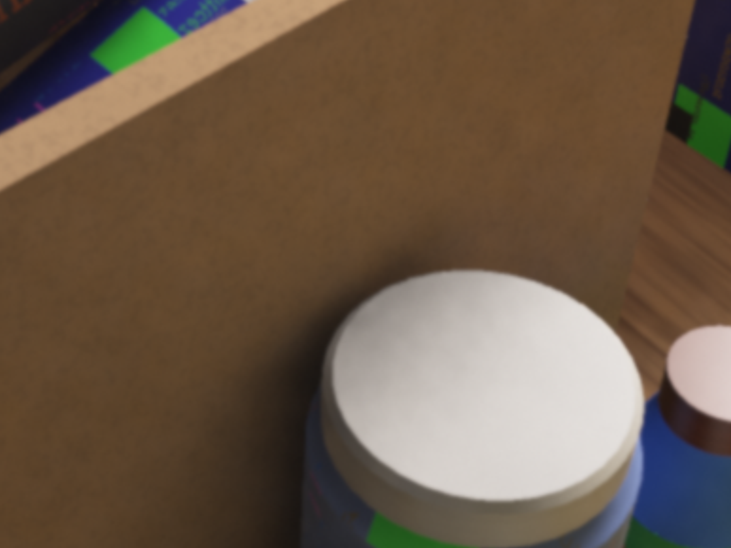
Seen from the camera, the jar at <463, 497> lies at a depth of 12.9 inches.
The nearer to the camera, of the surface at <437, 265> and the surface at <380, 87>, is the surface at <380, 87>.
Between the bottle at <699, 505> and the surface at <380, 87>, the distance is 5.7 inches.
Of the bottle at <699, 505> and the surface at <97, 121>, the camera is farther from the bottle at <699, 505>.
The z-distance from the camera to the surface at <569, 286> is 17.8 inches.
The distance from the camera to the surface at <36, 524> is 12.8 inches.
